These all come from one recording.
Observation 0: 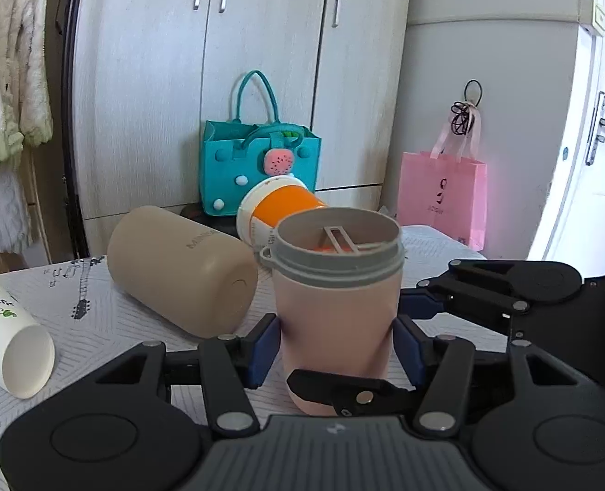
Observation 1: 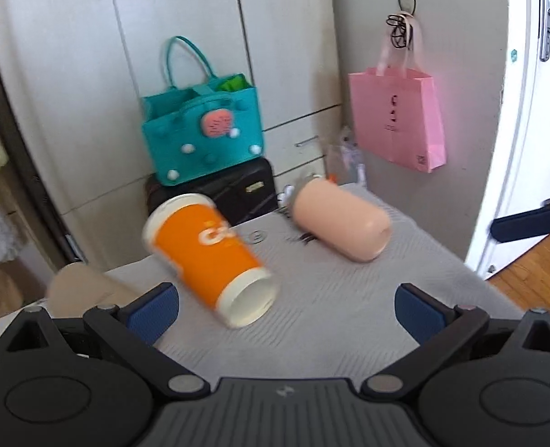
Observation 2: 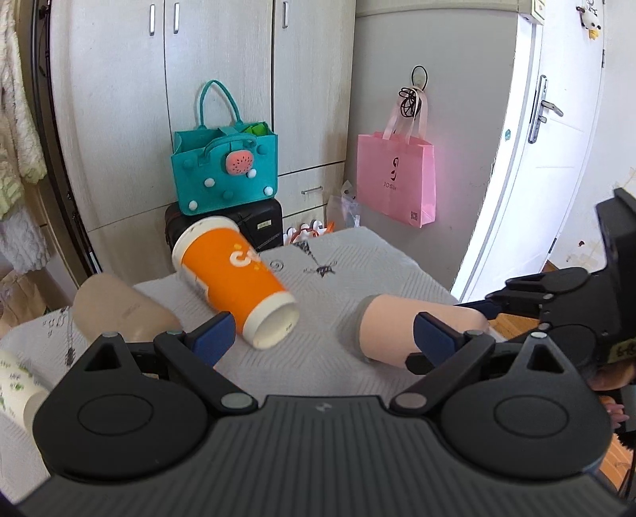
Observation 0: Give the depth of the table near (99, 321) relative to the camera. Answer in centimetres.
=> 23.5 cm.
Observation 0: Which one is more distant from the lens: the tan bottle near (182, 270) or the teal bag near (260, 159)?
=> The teal bag.
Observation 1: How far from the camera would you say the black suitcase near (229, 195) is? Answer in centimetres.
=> 88.5 cm.
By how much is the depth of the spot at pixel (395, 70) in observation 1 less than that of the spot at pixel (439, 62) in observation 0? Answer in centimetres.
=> 12.8 cm.
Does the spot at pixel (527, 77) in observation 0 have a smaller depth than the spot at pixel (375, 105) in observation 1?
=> Yep.
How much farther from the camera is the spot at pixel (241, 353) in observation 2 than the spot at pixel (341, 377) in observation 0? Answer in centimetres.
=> 13.1 cm.
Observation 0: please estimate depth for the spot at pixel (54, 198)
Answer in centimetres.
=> 91.1 cm.
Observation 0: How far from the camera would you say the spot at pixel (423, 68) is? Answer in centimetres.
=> 103.2 cm.
